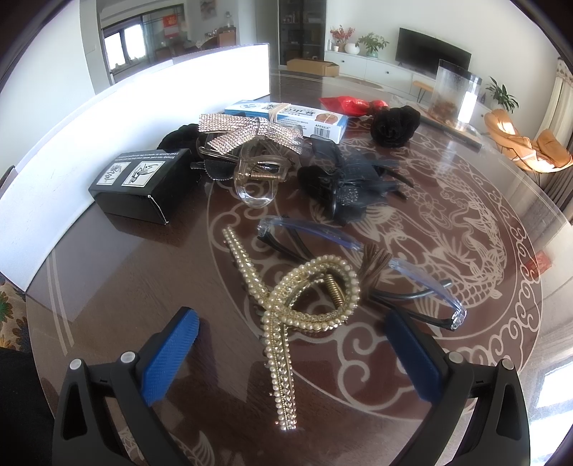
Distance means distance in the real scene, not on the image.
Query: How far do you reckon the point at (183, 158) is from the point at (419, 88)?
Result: approx. 278.4 cm
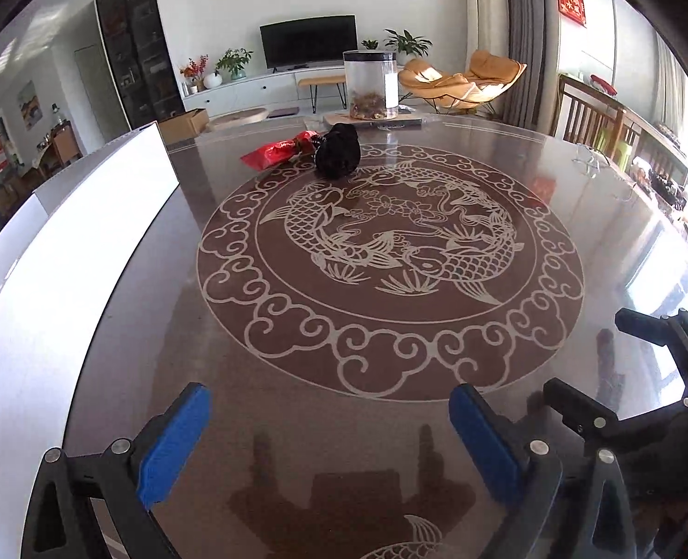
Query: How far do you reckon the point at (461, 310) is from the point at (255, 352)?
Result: approx. 13.3 cm
